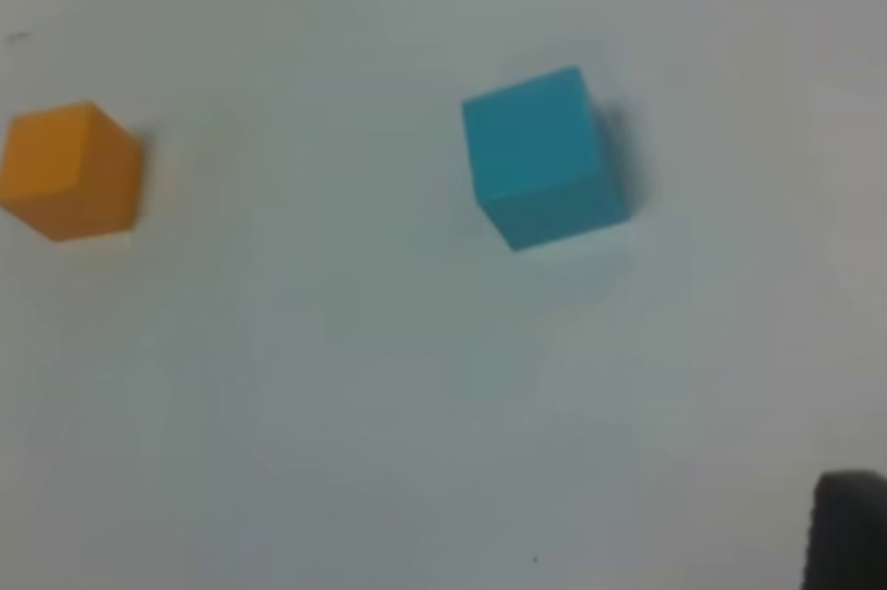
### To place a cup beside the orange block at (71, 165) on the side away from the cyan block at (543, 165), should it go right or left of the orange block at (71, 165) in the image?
Left.

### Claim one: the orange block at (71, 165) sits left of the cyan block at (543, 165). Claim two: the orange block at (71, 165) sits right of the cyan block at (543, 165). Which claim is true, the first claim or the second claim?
The first claim.

